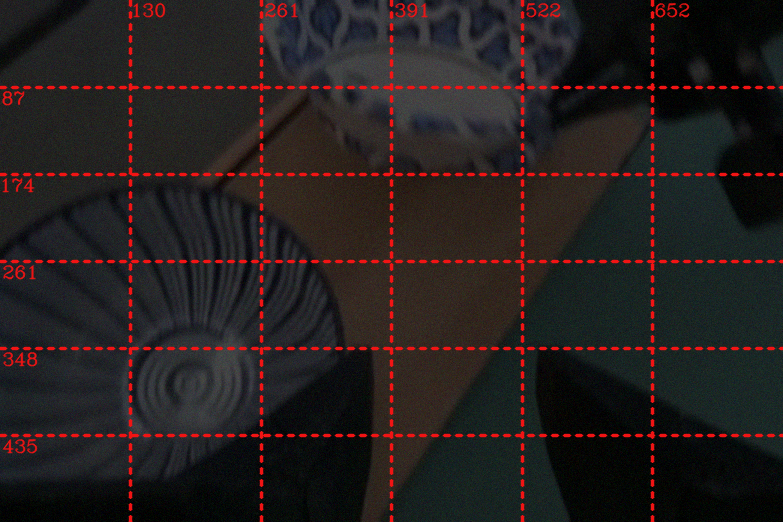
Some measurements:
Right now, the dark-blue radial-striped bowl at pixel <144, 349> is 5.9 in from the gripper tips.
